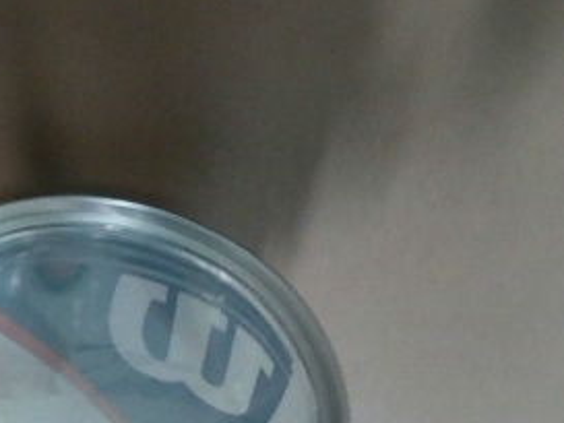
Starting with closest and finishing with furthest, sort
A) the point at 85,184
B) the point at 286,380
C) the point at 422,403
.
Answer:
the point at 286,380, the point at 85,184, the point at 422,403

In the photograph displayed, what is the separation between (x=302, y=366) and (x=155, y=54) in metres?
0.058

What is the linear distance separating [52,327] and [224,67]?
0.055 meters

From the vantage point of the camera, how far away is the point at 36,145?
14.5cm

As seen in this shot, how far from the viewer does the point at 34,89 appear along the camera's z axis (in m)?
0.137

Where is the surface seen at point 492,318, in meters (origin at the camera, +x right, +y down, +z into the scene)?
(0.049, 0.026, 0.200)

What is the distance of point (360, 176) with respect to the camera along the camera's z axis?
163 mm

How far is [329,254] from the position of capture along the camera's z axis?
0.177m

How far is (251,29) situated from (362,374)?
104mm

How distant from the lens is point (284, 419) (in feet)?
0.427

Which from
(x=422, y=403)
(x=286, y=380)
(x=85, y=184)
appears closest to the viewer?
(x=286, y=380)

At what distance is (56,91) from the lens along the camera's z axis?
13.8 centimetres

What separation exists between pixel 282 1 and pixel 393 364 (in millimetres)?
106

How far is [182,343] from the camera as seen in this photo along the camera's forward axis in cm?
14.1

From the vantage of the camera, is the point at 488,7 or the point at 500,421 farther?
the point at 500,421

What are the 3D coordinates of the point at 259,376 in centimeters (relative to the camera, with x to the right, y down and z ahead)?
(-0.4, 2.8, 13.5)

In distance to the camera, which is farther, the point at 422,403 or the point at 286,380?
the point at 422,403

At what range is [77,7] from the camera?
0.129m

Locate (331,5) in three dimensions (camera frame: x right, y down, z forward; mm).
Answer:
(7, -33, 137)

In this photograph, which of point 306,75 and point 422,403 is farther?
point 422,403

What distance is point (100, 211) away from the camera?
0.437ft

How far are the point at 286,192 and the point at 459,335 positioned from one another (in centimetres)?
6.7

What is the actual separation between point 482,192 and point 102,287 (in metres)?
0.080
